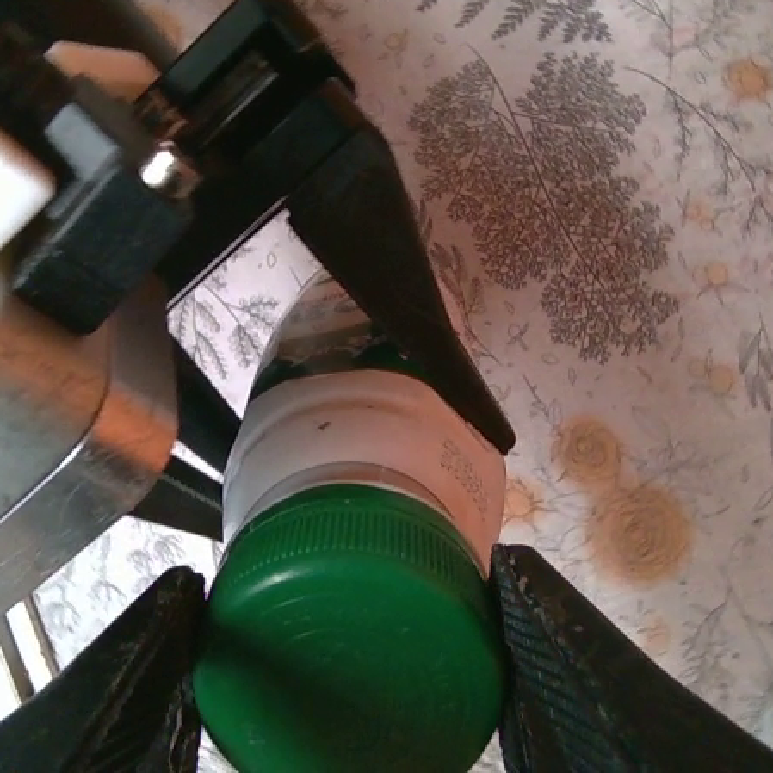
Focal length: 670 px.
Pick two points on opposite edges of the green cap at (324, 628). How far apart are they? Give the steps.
True size ≈ 3.0 cm
Opposite edges: (207, 628), (496, 628)
Size in the image = 496 - 207 = 289 px
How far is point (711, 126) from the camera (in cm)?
30.3
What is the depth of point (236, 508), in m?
0.103
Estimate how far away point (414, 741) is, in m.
0.081
